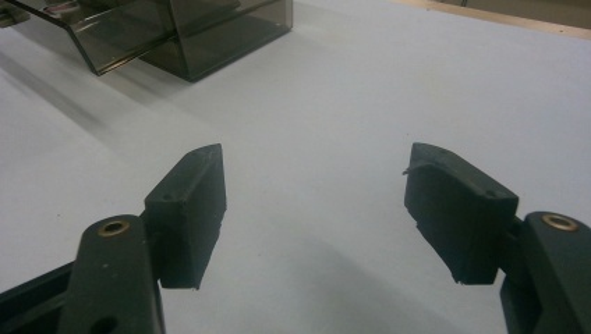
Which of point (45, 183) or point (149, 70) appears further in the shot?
point (149, 70)

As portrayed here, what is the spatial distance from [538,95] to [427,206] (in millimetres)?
212

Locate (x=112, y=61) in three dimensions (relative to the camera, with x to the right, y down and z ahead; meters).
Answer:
(-0.113, -0.065, 0.186)

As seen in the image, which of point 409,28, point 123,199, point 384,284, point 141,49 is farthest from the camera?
point 409,28

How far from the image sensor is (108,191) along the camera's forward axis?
164 mm

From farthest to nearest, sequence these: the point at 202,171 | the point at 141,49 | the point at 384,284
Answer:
the point at 141,49
the point at 384,284
the point at 202,171

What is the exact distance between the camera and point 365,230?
14.7cm

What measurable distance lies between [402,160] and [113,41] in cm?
18.9

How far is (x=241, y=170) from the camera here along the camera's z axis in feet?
0.574

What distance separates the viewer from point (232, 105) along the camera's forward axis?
0.725 feet

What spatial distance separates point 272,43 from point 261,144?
146mm

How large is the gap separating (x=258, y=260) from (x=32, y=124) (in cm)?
19.1

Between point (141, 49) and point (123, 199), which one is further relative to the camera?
point (141, 49)

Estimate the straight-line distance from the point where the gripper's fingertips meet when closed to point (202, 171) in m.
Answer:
0.046

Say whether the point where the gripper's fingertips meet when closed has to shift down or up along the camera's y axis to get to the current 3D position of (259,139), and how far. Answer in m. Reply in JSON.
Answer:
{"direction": "up", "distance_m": 0.024}

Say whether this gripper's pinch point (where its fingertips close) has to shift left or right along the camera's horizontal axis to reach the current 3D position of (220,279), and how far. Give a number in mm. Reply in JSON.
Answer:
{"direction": "left", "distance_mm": 41}

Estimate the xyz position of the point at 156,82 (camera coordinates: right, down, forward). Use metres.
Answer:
(-0.111, -0.068, 0.243)

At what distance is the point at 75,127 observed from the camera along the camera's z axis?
0.665 feet

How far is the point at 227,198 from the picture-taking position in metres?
0.161

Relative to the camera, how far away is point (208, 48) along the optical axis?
9.38 inches

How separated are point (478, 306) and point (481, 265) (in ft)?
0.209

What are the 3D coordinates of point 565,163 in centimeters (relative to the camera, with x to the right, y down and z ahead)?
(16.1, -0.2, 17.9)

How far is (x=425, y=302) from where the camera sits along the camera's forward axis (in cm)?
12.3

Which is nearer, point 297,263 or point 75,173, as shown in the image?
point 297,263

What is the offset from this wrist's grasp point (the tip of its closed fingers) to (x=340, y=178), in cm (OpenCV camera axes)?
(1.7, 0.0, 5.8)

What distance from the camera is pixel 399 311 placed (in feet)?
0.397
